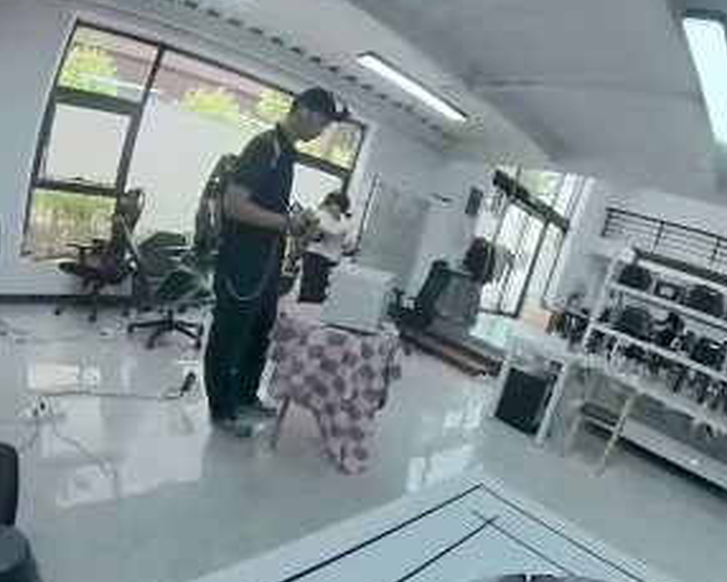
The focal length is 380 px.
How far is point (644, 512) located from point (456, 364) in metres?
2.96

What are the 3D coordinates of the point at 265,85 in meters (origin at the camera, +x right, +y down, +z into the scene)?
(-1.262, -2.427, 4.828)

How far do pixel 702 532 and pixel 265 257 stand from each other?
3316 mm

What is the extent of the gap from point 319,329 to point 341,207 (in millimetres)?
2604

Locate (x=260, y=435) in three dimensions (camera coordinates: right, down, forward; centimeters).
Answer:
(-64.0, 81.1, 228.8)

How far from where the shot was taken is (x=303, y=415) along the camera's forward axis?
2637 mm

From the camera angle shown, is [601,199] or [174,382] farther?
[601,199]

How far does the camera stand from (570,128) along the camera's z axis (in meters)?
3.79

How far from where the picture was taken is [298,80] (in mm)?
4859

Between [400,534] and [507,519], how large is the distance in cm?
19.3

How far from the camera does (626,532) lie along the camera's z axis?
5.332 ft

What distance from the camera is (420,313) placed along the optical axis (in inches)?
190.17

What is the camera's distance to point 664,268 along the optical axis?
319.7 centimetres

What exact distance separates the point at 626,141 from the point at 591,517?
370.0 centimetres

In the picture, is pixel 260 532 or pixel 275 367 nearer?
pixel 260 532

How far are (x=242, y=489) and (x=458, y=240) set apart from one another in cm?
483.1

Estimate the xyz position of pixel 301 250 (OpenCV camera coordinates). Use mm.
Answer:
(-641, -419, 4314)

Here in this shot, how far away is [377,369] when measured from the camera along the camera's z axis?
195.3 centimetres

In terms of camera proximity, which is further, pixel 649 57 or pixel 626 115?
pixel 626 115

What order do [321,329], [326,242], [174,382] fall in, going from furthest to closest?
1. [326,242]
2. [174,382]
3. [321,329]

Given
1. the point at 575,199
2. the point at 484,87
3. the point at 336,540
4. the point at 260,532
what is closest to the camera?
the point at 336,540

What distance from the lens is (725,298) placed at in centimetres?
253.7

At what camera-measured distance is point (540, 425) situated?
9.383 ft
